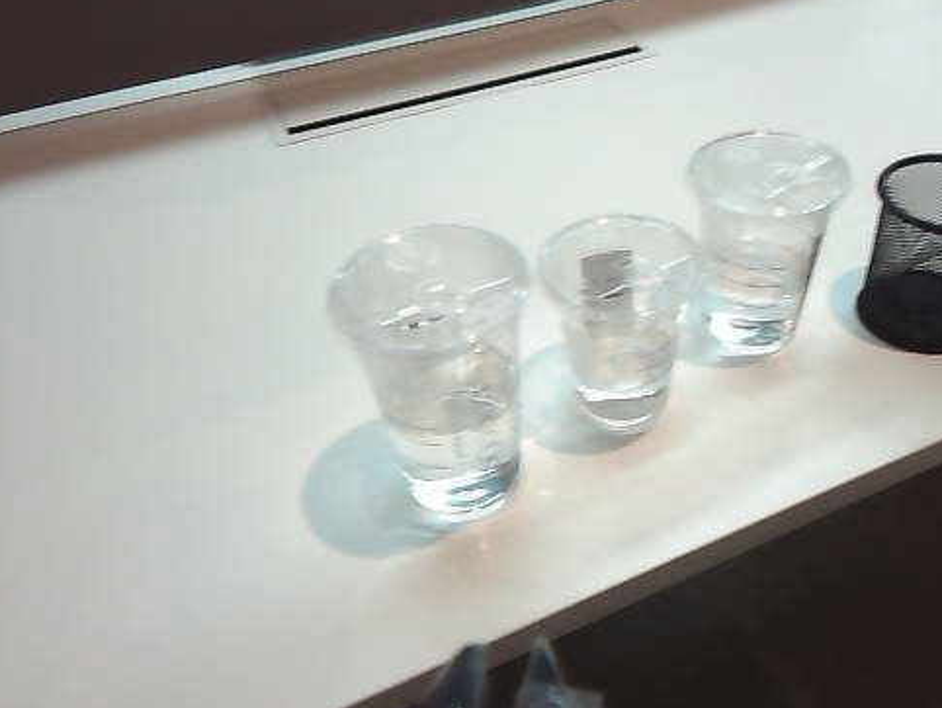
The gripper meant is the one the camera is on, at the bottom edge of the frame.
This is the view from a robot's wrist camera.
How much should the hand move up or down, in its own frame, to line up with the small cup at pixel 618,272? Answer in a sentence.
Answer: For the arm to point straight at the small cup at pixel 618,272, its up/down shift in the tool frame is 5.3in down.
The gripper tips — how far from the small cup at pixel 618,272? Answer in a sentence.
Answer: Measured from the fingertips, the small cup at pixel 618,272 is 15.9in away.
